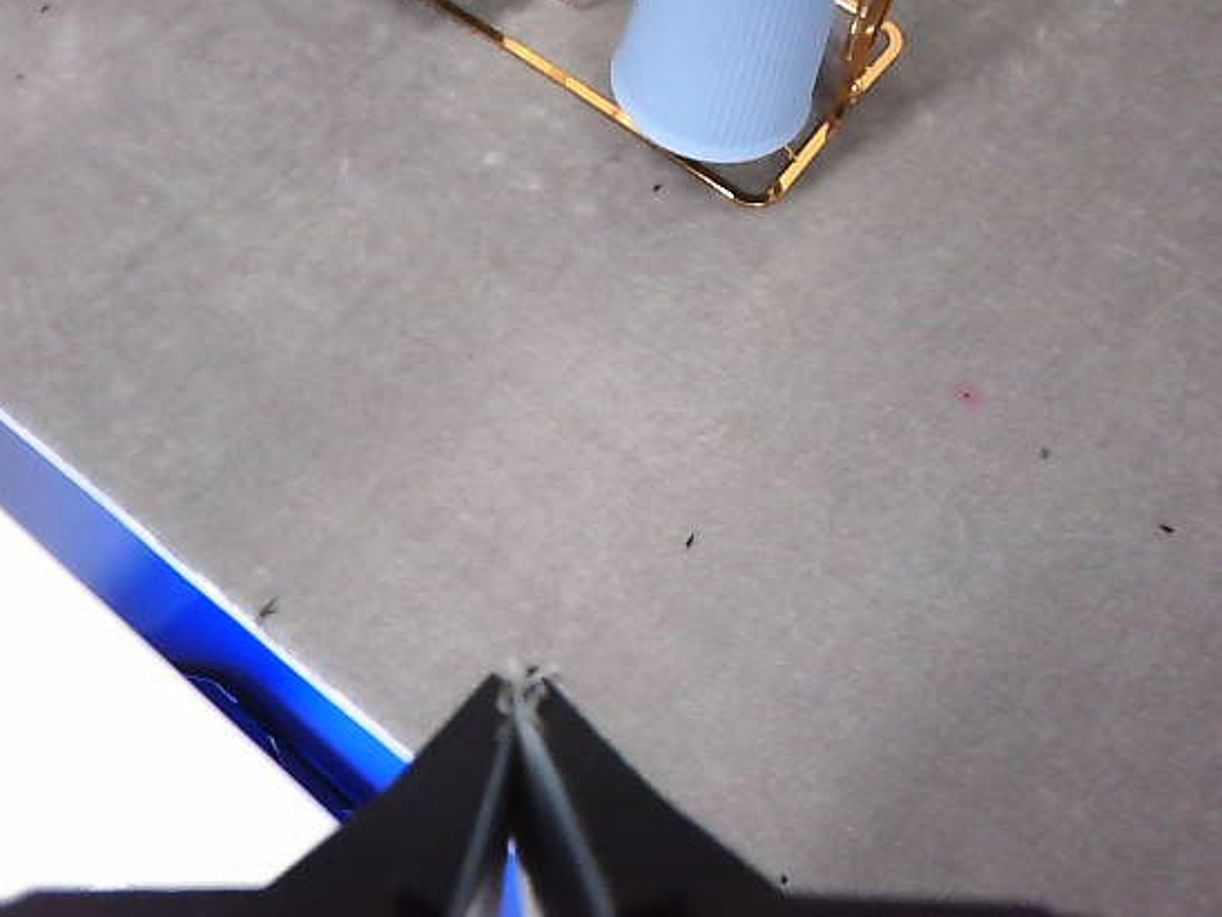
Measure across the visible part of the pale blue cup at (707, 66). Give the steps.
Physical size ≈ 7.8 cm
Edge pixels: (612, 66), (819, 66)
Size in pixels = 819 − 612 = 207 px
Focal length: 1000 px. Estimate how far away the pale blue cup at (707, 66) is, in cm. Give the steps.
Distance = focal length × physical size ÷ size in pixels = 1000 × 7.8 ÷ 207 = 37.7 cm
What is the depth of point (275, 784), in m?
0.352
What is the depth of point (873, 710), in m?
0.366
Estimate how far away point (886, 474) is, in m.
0.398
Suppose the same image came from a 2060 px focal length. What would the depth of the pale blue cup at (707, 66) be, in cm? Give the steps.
Distance = focal length × physical size ÷ size in pixels = 2060 × 7.8 ÷ 207 = 77.6 cm
